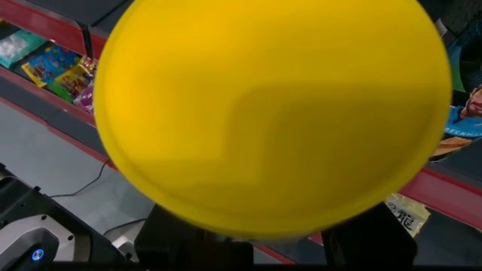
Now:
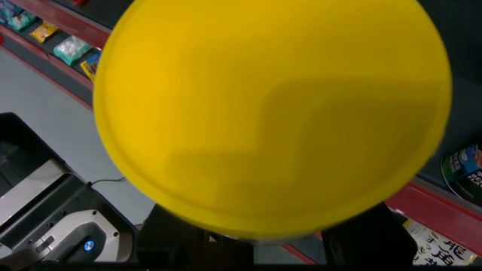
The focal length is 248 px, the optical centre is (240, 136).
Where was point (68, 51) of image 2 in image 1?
[6, 52]
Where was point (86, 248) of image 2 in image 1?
[35, 257]
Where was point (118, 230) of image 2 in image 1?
[73, 233]
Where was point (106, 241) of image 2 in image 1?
[59, 246]
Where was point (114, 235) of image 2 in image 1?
[69, 239]
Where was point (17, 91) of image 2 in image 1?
out of view
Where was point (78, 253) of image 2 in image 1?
[24, 264]
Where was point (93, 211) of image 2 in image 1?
[41, 216]
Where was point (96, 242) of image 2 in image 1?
[46, 250]
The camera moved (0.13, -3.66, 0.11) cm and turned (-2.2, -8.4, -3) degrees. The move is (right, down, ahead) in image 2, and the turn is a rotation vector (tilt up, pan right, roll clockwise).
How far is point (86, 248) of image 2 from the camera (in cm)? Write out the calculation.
Match in image 1: (35, 257)
Lens distortion: small
Corrected for the turn = (35, 257) rotated by (2.2, 8.4, 3) degrees = (88, 225)
Parallax in y = 225 − 248 = -23 px
Pixels from centre = 225 − 136 = 89 px
Depth = (focal length × move down − pixels from centre × move ahead) / parallax = (248 × (-3.66) − 89 × 0.11) / (-23) = (-907.68 − 9.79) / (-23) = -917.47 / (-23) = 39.9 cm
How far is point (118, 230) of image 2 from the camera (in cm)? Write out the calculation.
Match in image 1: (73, 233)
Lens distortion: small
Corrected for the turn = (73, 233) rotated by (2.2, 8.4, 3) degrees = (119, 208)
Parallax in y = 208 − 230 = -22 px
Pixels from centre = 208 − 136 = 72 px
Depth = (focal length × move down − pixels from centre × move ahead) / parallax = (248 × (-3.66) − 72 × 0.11) / (-22) = (-907.68 − 7.92) / (-22) = -915.6 / (-22) = 41.6 cm
